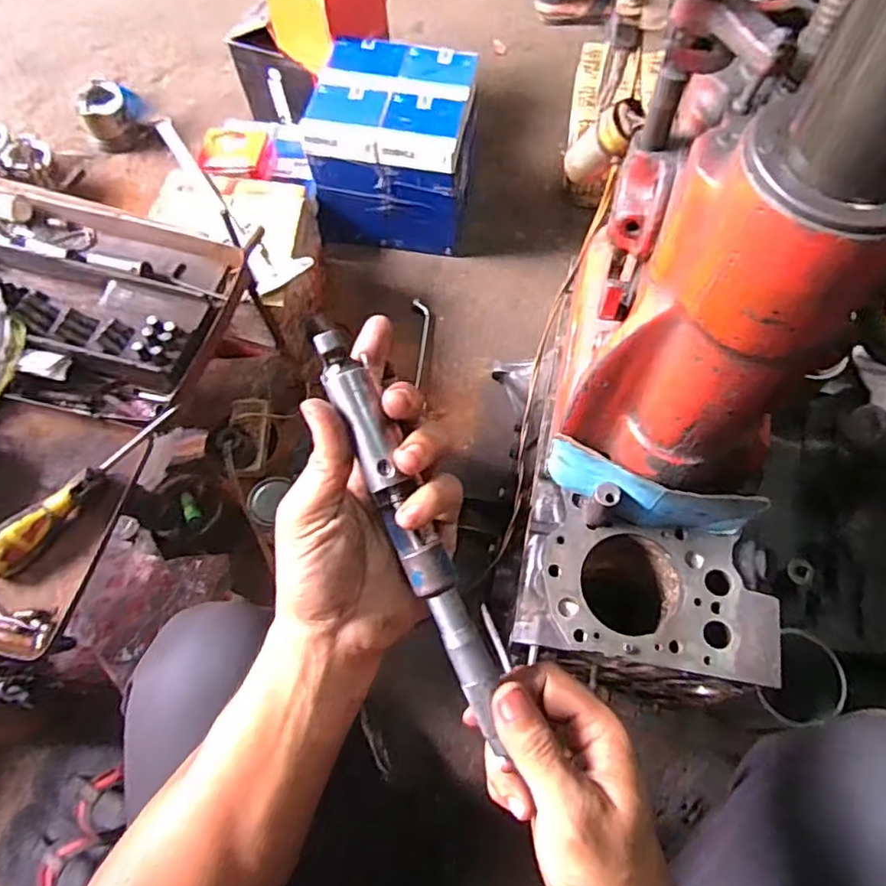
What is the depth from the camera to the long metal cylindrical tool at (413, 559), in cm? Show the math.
Edges: (315, 318), (506, 755)
Physical size parallel to the image plane ≈ 22.3 cm
Apparent size = sqrt((506 - 315)^2 + (755 - 318)^2) = 477 px
Focal length ≈ 610 px
Distance = focal length * physical size / apparent size = 610 * 22.3 / 477 = 28.5 cm
